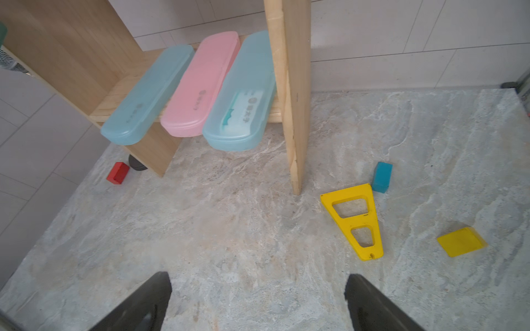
### Is the pink case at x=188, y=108 on the left or right of the gripper as seen in the photo?
a: right
b: left
b

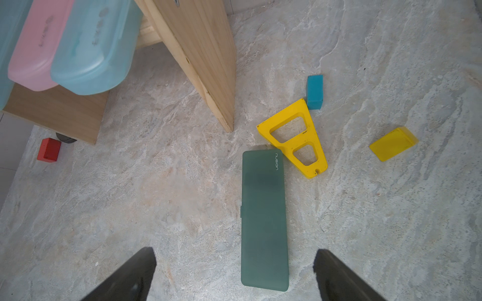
### Is the pink case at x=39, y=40 on the left or right of the gripper as seen in the photo?
a: left
b: right
a

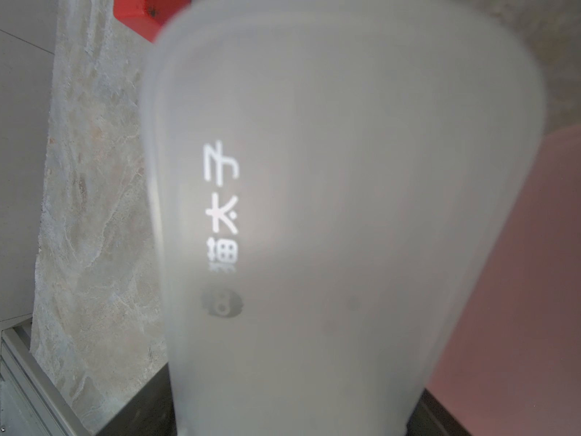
### Is the red block on the left or right of the gripper as seen in the photo?
a: right
b: left
b

